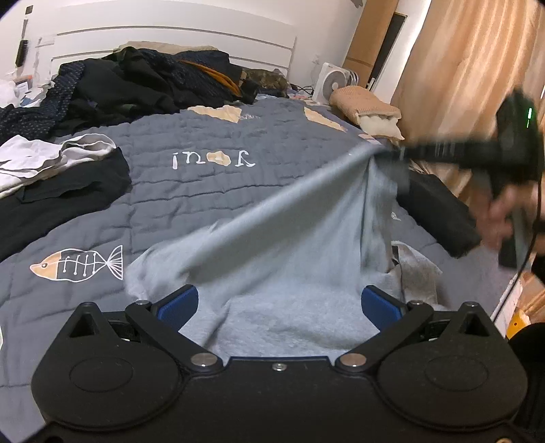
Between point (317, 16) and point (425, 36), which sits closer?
point (425, 36)

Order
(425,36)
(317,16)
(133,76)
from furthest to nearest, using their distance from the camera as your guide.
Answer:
(317,16)
(425,36)
(133,76)

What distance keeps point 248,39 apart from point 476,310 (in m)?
1.927

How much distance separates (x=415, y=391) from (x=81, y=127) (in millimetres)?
761

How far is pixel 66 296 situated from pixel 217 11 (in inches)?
71.23

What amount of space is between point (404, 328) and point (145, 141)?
605 mm

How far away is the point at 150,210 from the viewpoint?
0.355m

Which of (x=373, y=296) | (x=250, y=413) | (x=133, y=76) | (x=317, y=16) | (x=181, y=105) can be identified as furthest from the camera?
(x=317, y=16)

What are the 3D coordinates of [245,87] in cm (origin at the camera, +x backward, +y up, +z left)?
(-100.8, 60.8, 15.0)

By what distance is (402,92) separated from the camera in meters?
1.518

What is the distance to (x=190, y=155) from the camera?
519mm

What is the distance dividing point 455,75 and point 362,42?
0.866 m

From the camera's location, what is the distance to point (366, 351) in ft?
0.203

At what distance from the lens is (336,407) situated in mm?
44

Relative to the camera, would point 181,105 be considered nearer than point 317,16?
Yes

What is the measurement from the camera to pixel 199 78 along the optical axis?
0.791 metres

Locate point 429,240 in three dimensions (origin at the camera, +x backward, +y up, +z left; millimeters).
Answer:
(-524, -39, -355)

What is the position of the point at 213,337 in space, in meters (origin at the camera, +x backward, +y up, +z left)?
(-0.200, -0.098, 0.057)

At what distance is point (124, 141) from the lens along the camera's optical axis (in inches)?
19.24

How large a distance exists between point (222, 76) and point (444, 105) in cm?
133.7

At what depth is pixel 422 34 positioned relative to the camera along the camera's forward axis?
1.216 m

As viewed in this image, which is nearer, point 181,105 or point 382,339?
point 382,339

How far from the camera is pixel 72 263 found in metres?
0.235
